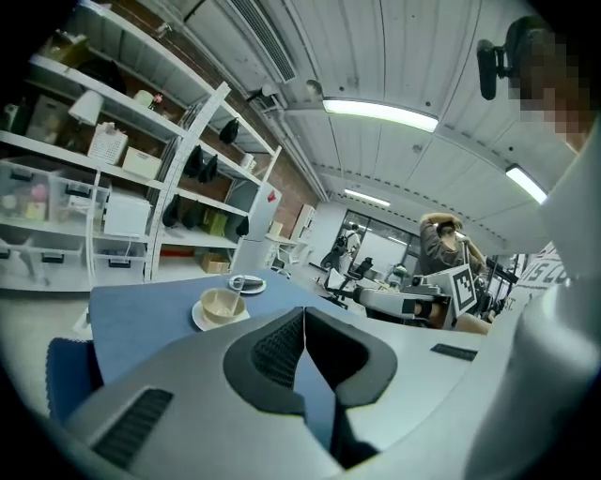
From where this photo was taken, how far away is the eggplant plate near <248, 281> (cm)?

It's roughly 50.0 cm from the lens.

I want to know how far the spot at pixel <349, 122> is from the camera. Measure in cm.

173.0 cm from the camera.

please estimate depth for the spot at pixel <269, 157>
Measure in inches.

Roughly 93.5 in from the viewpoint.

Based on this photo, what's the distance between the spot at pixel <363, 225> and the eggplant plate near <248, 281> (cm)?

~515.4 cm

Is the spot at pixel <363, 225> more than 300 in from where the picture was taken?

No

